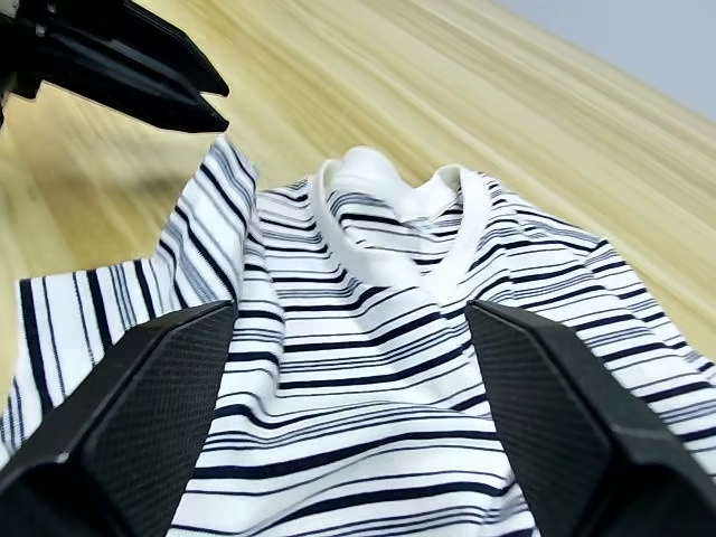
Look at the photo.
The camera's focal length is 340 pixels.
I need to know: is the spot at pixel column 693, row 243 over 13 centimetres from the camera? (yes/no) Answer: yes
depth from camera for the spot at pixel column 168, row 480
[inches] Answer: about 2.7 inches
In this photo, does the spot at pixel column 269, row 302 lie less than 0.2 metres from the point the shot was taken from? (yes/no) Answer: yes
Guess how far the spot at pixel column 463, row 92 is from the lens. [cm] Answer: about 35.7 centimetres
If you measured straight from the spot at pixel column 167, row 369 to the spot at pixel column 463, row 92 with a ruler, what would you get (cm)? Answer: about 39.4 centimetres
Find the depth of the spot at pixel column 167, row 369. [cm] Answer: about 6.7 centimetres
